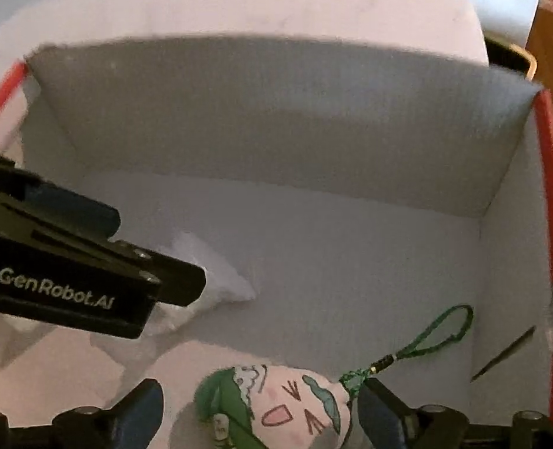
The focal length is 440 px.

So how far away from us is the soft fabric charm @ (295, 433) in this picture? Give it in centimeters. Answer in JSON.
{"estimate_cm": 15.7}

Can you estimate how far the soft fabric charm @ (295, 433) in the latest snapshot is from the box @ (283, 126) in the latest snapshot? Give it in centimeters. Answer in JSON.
{"estimate_cm": 15.5}

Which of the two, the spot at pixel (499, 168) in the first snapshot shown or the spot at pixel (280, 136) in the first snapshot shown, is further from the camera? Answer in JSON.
{"estimate": "spot at pixel (280, 136) in the first snapshot shown"}

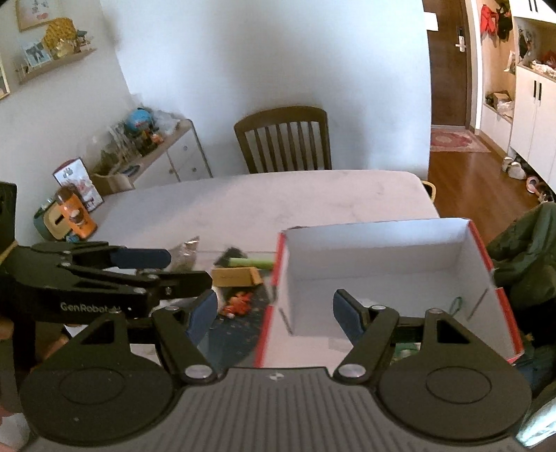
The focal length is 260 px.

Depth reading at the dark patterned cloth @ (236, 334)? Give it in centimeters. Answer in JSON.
{"estimate_cm": 36.2}

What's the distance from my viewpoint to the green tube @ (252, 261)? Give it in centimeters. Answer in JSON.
{"estimate_cm": 44.6}

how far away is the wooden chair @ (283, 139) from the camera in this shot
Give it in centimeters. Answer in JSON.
{"estimate_cm": 125.5}

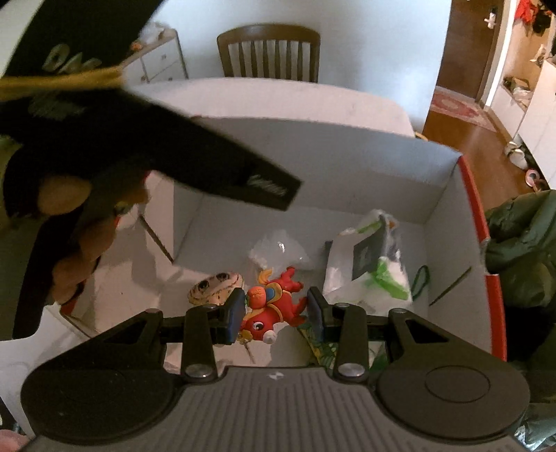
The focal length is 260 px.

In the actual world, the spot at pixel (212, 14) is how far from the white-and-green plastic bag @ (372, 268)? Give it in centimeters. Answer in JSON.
{"estimate_cm": 131.1}

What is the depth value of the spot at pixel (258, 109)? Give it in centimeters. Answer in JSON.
{"estimate_cm": 42.7}

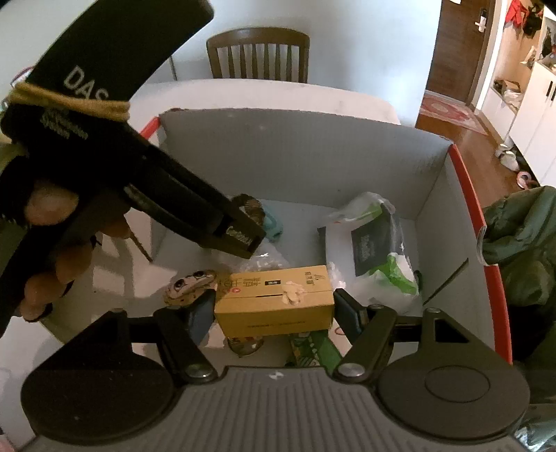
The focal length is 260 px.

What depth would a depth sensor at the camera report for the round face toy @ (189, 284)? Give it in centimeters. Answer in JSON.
{"estimate_cm": 19.6}

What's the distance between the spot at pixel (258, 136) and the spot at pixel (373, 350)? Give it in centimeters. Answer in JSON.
{"estimate_cm": 20.0}

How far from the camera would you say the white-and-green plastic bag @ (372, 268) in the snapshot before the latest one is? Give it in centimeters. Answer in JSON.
{"estimate_cm": 16.8}

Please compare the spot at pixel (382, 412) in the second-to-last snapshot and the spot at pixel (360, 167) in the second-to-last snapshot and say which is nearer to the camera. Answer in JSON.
{"estimate": "spot at pixel (382, 412) in the second-to-last snapshot"}

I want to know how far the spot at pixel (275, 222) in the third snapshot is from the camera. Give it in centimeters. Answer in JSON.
{"estimate_cm": 27.6}

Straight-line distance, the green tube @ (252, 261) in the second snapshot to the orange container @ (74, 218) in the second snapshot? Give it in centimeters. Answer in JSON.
{"estimate_cm": 65.5}

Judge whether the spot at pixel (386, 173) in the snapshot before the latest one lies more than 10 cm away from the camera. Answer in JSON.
{"estimate": true}

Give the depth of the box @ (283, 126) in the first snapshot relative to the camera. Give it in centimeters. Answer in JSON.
{"estimate_cm": 23.4}

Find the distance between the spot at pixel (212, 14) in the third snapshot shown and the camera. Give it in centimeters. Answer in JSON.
{"estimate_cm": 87.1}

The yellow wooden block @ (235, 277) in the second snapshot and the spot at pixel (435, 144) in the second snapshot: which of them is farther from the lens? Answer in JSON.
{"estimate": "spot at pixel (435, 144) in the second snapshot"}

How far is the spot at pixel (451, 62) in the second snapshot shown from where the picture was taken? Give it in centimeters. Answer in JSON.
{"estimate_cm": 189.4}

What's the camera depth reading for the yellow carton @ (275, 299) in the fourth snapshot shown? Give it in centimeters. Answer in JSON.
{"estimate_cm": 12.2}

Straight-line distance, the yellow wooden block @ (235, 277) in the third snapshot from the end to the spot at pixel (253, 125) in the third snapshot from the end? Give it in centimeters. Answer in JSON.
{"estimate_cm": 95.8}

